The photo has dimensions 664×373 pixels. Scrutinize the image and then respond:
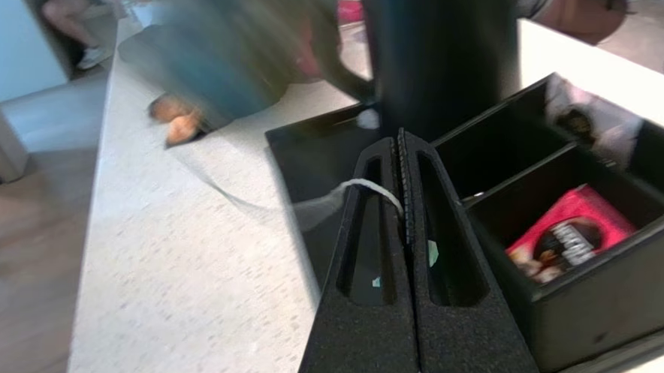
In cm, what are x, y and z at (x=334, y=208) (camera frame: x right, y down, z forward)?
(0.2, 1.9, 42.9)

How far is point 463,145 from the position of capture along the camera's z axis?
36.2 centimetres

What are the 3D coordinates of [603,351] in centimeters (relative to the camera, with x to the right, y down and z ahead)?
(14.6, 8.9, 25.5)

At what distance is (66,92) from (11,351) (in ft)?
8.09

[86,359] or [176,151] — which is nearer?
[86,359]

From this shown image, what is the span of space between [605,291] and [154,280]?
1.137ft

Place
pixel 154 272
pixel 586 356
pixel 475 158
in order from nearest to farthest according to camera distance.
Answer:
pixel 586 356, pixel 475 158, pixel 154 272

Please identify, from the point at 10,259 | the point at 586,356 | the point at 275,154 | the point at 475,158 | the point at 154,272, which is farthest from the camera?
the point at 10,259

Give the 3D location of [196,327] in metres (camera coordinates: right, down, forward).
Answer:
(-0.100, 0.104, 0.370)

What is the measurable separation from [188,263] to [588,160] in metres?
0.33

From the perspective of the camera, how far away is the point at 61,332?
161.9 centimetres

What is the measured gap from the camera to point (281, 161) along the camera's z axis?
1.696ft

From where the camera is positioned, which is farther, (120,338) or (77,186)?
(77,186)

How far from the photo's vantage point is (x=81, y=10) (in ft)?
12.48

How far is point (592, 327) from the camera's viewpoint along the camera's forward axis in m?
0.24

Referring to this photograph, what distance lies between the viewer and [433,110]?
0.38 meters

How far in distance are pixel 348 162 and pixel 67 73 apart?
151.76 inches

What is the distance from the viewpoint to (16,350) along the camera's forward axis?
1.61 metres

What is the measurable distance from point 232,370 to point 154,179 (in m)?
0.30

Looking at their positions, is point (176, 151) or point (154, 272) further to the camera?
point (176, 151)

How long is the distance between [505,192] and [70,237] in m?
2.12

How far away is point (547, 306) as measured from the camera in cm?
22.4

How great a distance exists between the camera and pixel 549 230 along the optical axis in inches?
11.23
